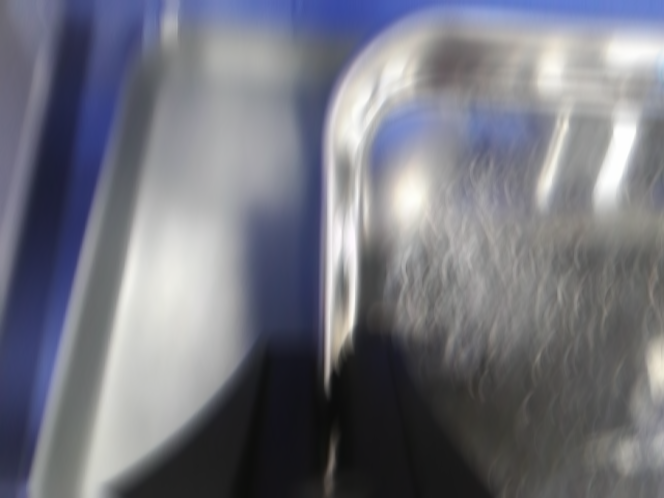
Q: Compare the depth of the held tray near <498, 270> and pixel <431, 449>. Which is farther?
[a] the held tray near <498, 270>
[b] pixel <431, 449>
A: a
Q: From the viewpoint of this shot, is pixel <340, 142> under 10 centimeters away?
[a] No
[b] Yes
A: a
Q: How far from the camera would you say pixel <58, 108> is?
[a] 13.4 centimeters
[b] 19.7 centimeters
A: b
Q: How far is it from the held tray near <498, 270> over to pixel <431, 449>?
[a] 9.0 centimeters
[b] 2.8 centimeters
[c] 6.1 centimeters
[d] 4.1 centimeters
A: a
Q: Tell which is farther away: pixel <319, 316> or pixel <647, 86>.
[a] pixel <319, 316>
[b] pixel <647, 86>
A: b
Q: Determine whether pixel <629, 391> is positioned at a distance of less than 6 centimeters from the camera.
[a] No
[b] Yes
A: a
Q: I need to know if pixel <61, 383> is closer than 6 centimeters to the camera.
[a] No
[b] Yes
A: a
